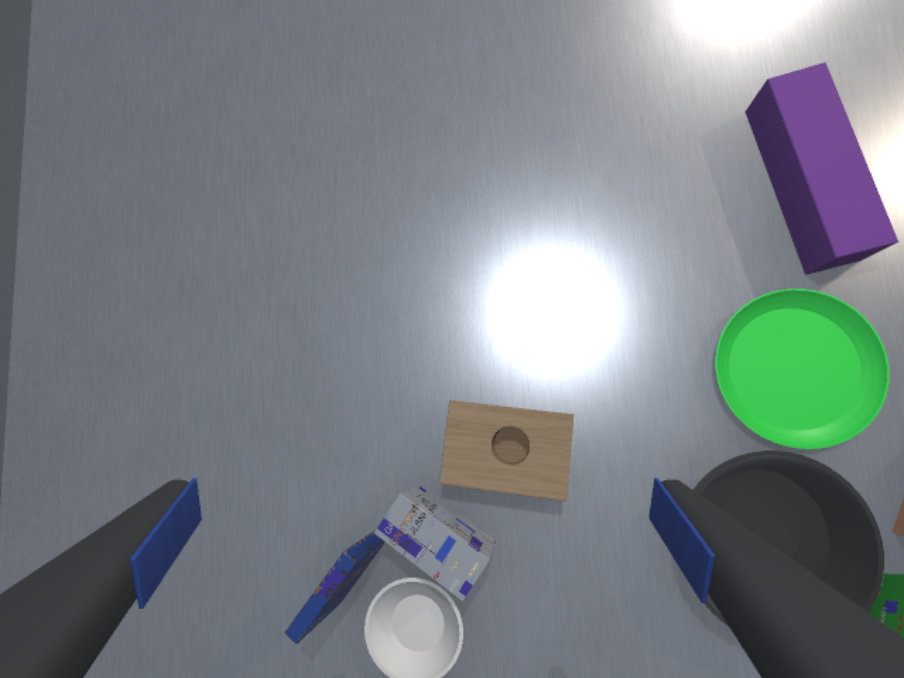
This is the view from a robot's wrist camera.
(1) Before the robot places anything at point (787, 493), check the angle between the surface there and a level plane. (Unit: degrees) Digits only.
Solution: 0
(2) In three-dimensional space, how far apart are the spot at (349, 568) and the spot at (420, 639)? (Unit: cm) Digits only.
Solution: 12.8
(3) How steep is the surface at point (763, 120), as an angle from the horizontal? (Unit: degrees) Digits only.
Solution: 90
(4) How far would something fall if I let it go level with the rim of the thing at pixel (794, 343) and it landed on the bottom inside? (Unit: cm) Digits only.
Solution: 1.2
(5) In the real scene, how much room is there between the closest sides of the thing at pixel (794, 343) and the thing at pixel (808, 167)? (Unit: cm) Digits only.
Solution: 1.7
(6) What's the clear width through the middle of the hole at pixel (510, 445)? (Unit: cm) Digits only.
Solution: 3.2
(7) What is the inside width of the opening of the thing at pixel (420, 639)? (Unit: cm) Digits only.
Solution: 7.8
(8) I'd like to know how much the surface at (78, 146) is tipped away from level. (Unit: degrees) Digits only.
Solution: 0
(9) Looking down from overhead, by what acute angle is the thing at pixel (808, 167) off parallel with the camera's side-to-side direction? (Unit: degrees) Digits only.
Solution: 77
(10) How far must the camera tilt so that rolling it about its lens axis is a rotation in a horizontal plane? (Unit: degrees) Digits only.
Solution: 12
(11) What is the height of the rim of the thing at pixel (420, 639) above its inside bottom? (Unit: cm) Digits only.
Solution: 1.9
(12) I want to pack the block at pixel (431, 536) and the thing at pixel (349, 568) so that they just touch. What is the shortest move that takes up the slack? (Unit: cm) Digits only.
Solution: 1.8
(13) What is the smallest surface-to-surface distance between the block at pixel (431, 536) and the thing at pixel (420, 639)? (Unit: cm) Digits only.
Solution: 1.9
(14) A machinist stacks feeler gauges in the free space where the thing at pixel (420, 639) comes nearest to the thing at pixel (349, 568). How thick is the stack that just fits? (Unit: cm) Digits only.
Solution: 2.2
